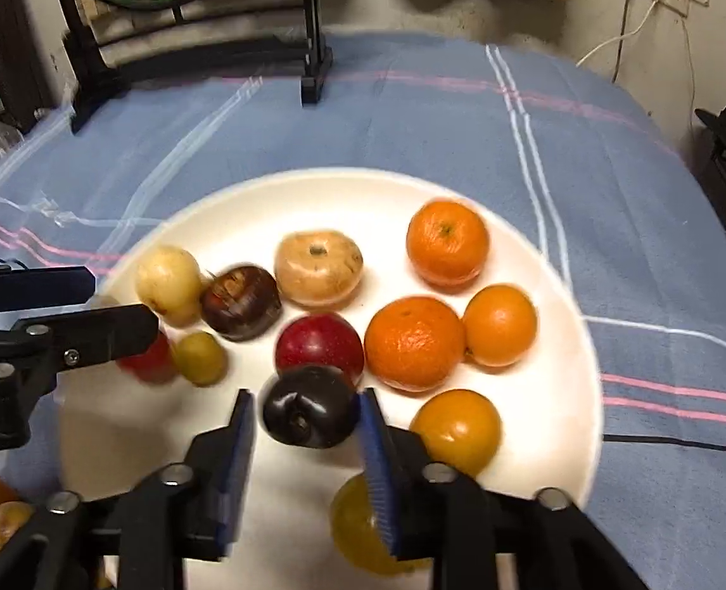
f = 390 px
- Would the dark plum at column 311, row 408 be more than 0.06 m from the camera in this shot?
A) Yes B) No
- A
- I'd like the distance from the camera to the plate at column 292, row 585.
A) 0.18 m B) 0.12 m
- B
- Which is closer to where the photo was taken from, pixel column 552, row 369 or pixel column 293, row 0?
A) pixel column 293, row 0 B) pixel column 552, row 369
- B
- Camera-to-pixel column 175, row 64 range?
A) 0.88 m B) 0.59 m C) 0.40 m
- C
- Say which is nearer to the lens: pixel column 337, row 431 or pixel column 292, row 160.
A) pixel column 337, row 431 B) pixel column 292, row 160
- A
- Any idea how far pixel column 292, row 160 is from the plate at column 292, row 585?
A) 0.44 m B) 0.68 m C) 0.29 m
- C
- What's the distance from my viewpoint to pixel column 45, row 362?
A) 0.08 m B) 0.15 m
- A
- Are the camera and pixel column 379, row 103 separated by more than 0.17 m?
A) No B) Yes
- B
